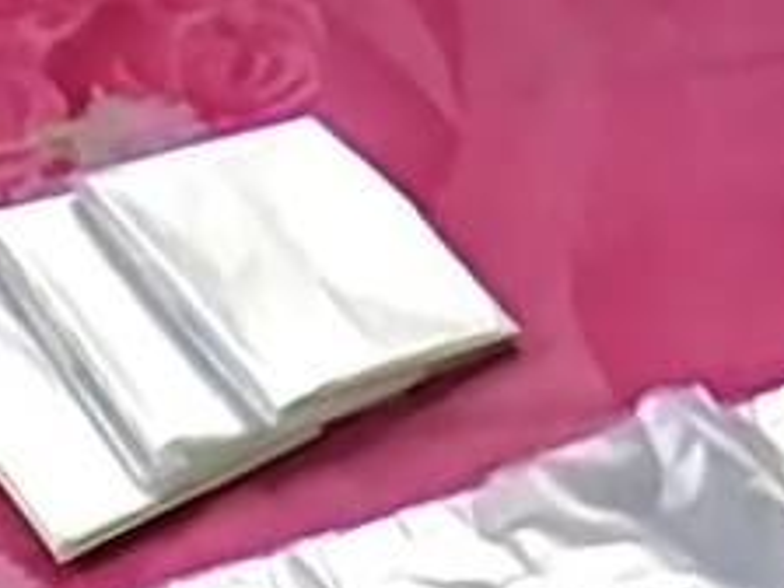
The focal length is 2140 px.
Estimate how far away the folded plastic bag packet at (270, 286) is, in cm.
47.2
